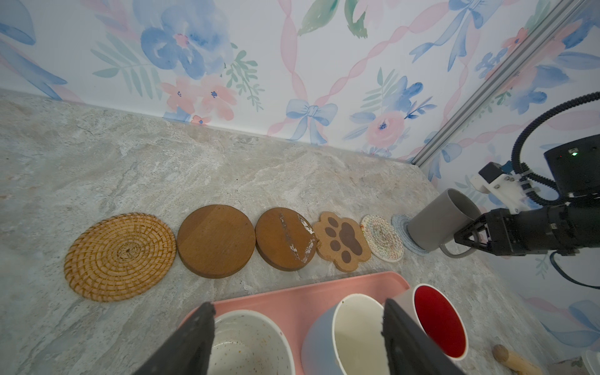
1. What's the z-distance of the grey mug from the camera?
(A) 28cm
(B) 43cm
B
2. Looking at the image, is the grey mug situated on the gripper's left or right?
(A) right
(B) left
A
